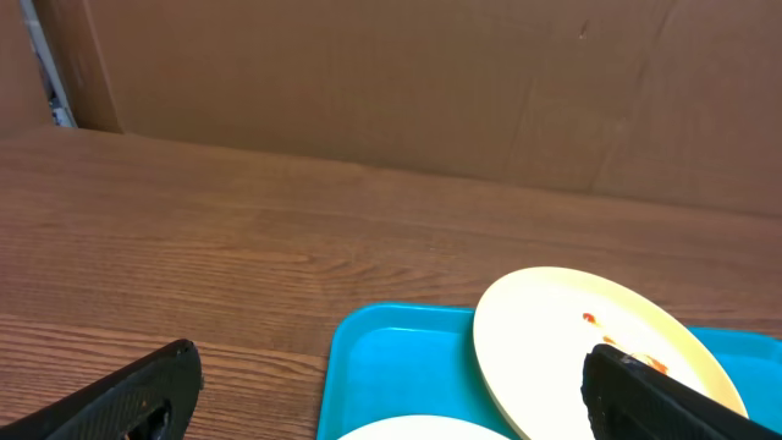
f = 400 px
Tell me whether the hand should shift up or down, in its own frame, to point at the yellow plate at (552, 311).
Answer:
down
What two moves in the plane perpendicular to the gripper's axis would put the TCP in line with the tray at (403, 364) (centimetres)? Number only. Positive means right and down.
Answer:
(+0.9, +15.5)
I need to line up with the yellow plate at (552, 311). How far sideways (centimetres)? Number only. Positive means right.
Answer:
+13.8
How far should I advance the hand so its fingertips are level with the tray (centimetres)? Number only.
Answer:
14.8
